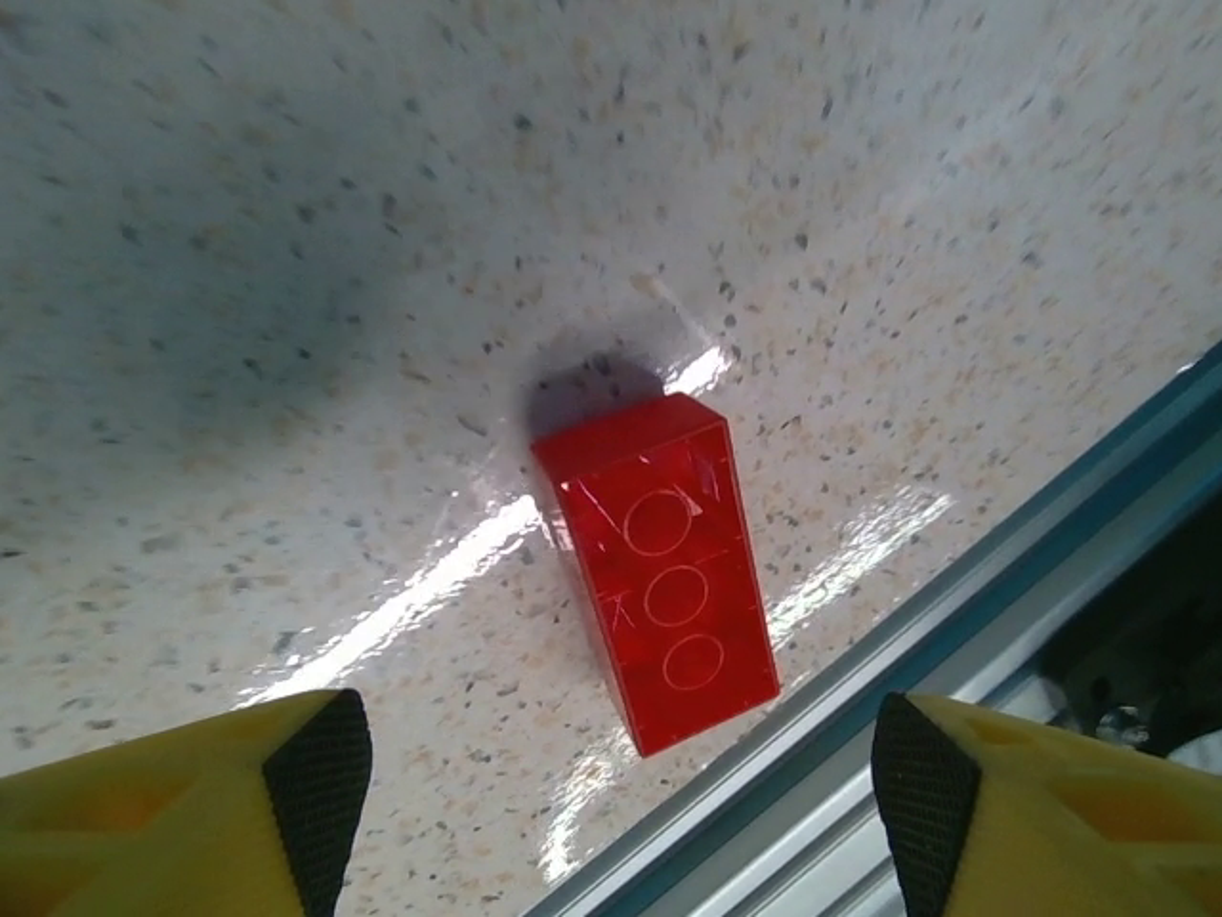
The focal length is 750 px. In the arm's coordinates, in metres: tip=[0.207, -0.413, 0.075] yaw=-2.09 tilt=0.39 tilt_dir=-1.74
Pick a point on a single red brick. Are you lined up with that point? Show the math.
Single red brick: pixel (659, 574)
Going straight down, the gripper lands at: (512, 535)
Offset right in the image ≈ 0.022 m
Offset up in the image ≈ -0.001 m
Image right, in the arm's axes = (cos(yaw), sin(yaw)) = (cos(-2.09), sin(-2.09)) = (-0.496, -0.868)
Image up, in the arm's axes = (-sin(yaw), cos(yaw)) = (0.868, -0.496)
Move = offset right × image right + offset up × image up = 0.022 × (-0.496, -0.868) + (-0.001) × (0.868, -0.496) = (-0.012, -0.019) m
Goal = tip + move = (0.207, -0.413) + (-0.012, -0.019) = (0.195, -0.432) m
Length of the move = √((-0.012)² + (-0.019)²) = 0.022 m
Lined up (within 0.02 m)? 0.022 ≥ 0.02, so no
